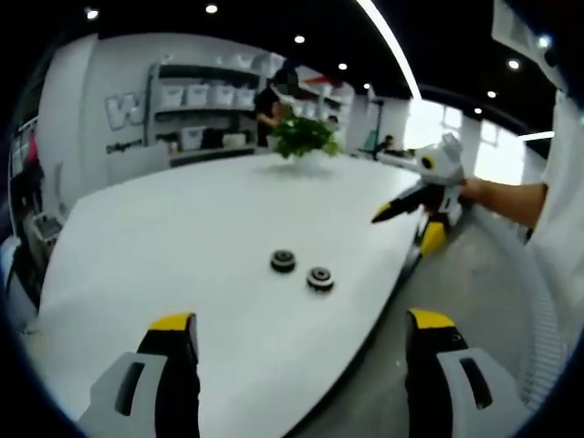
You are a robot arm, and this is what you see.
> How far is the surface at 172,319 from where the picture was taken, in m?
Approximately 0.09 meters
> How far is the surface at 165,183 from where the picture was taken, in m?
Approximately 0.68 meters
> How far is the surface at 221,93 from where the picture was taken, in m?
Approximately 1.76 meters
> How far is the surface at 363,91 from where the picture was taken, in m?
Approximately 4.27 meters
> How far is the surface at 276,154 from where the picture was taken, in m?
Approximately 1.42 meters
